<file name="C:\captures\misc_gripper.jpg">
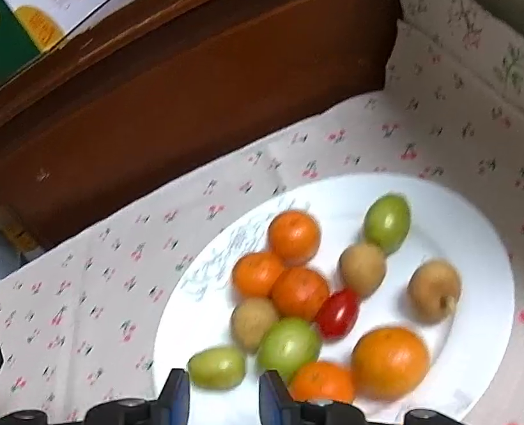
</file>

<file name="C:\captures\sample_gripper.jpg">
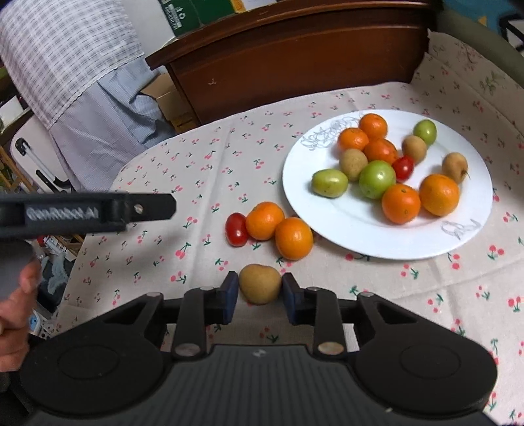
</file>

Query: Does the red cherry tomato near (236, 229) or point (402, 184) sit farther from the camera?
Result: The red cherry tomato near (236, 229).
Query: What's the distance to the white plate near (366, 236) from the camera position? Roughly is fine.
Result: 6 inches.
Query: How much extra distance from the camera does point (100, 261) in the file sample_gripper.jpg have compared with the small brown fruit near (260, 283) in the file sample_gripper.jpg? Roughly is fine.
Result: 5 inches.
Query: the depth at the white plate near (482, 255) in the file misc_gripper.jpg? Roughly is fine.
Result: 9 inches.
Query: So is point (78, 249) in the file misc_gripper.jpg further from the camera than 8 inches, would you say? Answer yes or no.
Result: Yes.
